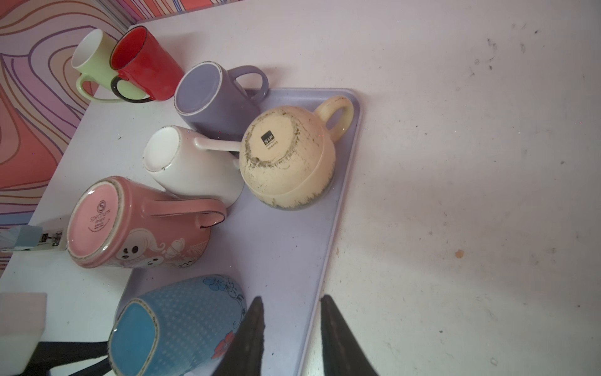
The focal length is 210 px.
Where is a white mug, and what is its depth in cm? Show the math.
Position in the image: (195, 170)
Edges: (180, 196), (207, 138)
Size in the image = √((207 − 180)² + (196 − 138)²) = 64 px
Actual size ≈ 6.7 cm
Distance from the camera = focal length × actual size ÷ size in the image = 210 × 6.7 ÷ 64 = 22.0 cm
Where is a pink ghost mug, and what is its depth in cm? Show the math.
Position in the image: (132, 226)
Edges: (146, 186), (146, 267)
Size in the image = 267 − 186 = 81 px
Actual size ≈ 8.3 cm
Distance from the camera = focal length × actual size ÷ size in the image = 210 × 8.3 ÷ 81 = 21.5 cm
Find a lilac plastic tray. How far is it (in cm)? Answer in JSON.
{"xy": [270, 246], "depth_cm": 25.6}
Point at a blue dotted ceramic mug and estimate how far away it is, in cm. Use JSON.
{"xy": [176, 326], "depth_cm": 17.0}
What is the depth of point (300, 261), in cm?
23.8
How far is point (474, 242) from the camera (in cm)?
19.1
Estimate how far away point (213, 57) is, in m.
0.41
